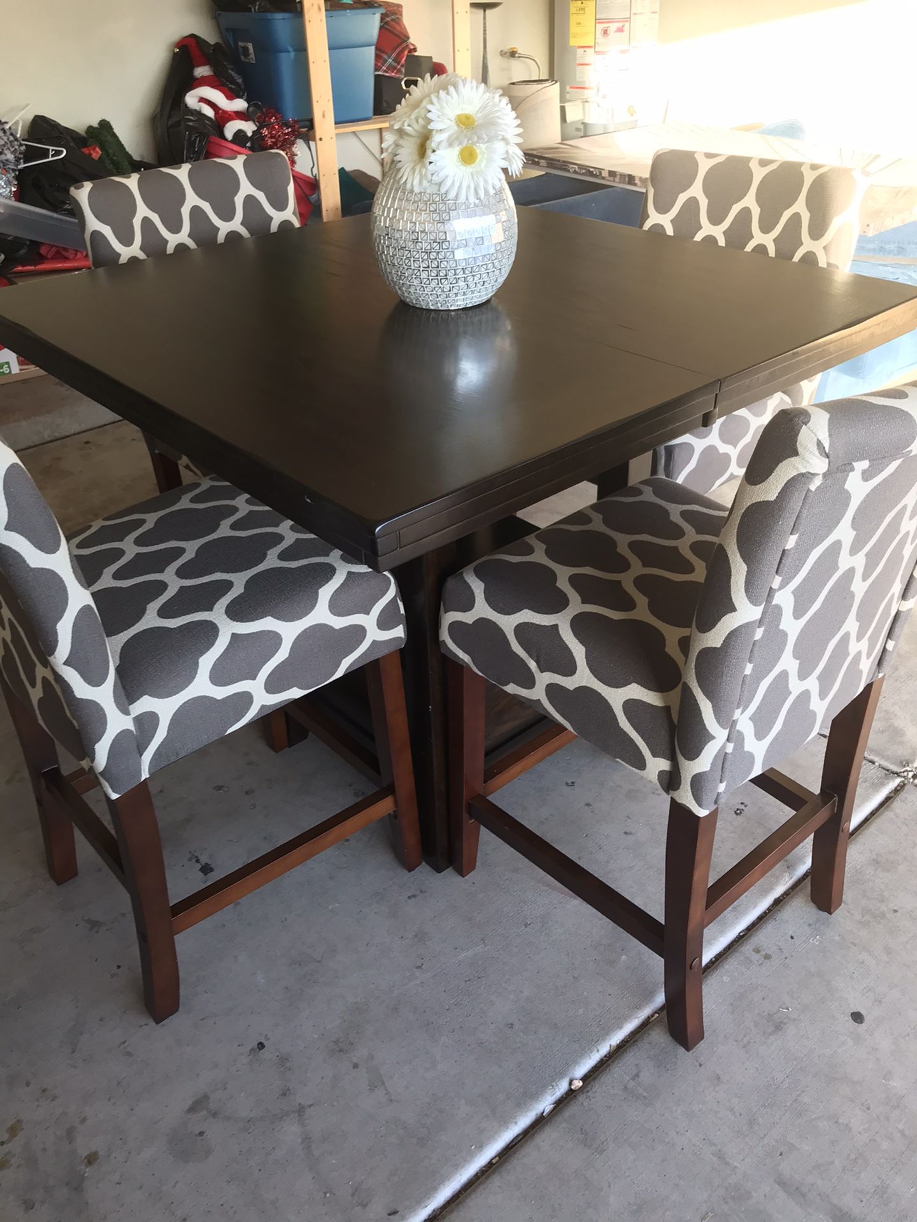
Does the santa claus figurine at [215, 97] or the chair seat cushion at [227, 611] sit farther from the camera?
santa claus figurine
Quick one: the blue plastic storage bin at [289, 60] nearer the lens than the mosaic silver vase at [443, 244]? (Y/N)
N
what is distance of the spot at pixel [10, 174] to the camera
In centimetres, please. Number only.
371.5
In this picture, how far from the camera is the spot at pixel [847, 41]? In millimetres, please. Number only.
4530
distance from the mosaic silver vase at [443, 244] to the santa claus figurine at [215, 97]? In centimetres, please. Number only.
198.2
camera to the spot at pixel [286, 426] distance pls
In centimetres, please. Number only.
209.5
